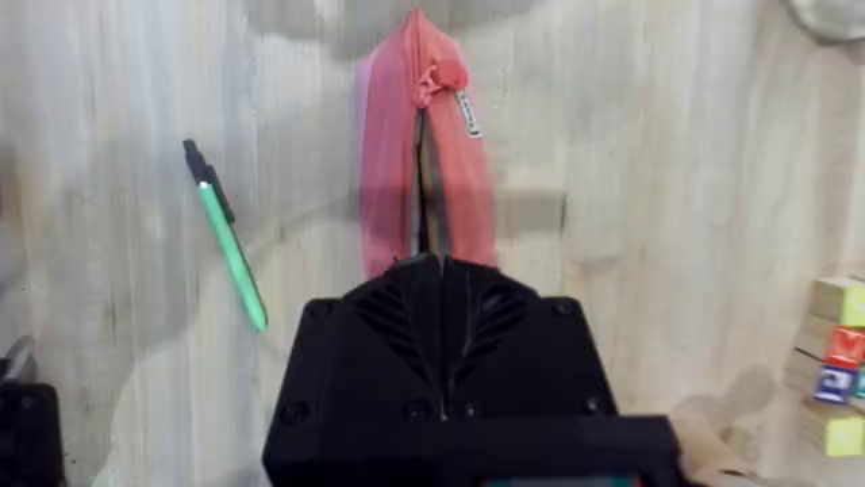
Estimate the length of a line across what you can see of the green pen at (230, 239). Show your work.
Real size: about 14.5 cm
Opposite edges: (191, 141), (266, 328)
Size in the image = sqrt((266 - 191)^2 + (328 - 141)^2) = 201 px
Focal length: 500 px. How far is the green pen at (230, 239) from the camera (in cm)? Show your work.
Distance from the camera = focal length * real size / size in the image = 500 * 14.5 / 201 = 36.1 cm
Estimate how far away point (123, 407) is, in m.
0.38
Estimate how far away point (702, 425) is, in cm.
40.5
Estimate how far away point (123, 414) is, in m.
0.38
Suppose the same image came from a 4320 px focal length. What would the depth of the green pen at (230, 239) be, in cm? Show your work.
Distance from the camera = focal length * real size / size in the image = 4320 * 14.5 / 201 = 311.6 cm
